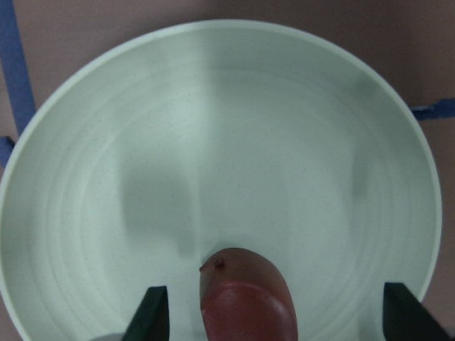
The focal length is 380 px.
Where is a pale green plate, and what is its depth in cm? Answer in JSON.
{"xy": [225, 128], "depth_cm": 17.9}
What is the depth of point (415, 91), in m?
0.192
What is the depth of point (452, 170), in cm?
20.6
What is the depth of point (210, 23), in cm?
14.4
